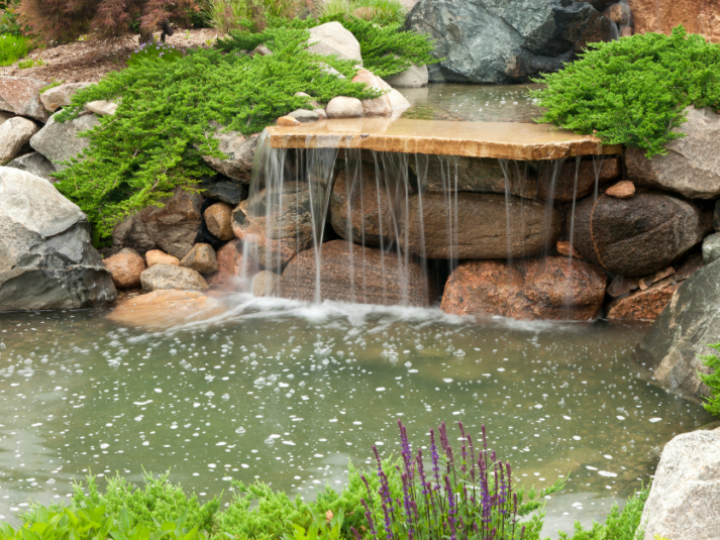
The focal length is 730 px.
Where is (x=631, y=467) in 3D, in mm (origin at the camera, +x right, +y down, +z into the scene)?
(1659, 1209, 4379)

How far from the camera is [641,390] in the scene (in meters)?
5.41

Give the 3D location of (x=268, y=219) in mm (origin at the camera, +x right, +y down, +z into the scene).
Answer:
(-999, -553, 8129)

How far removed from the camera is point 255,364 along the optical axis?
6.17 m

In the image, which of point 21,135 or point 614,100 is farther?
point 21,135

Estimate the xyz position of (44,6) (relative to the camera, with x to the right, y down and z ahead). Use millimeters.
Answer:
(-3896, -3272, 9405)

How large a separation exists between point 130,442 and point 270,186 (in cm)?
370

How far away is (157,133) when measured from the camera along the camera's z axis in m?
8.37

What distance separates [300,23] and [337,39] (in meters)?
0.73

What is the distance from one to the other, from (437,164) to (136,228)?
3670 mm

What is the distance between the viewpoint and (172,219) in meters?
8.50

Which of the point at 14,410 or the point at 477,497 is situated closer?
the point at 477,497

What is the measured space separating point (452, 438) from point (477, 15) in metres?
9.04

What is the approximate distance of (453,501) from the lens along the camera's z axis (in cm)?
243

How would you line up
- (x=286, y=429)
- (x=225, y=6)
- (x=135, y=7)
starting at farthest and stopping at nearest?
(x=225, y=6) > (x=135, y=7) > (x=286, y=429)

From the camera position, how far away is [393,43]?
11.4 meters

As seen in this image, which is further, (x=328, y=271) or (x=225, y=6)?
(x=225, y=6)

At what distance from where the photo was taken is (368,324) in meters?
7.11

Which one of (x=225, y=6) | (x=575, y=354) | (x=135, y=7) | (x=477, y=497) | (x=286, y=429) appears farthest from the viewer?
(x=225, y=6)

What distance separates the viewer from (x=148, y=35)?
10497mm

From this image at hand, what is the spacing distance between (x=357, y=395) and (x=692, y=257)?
365 cm

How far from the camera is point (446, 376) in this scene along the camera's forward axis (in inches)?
228

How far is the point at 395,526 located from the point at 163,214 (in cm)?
654
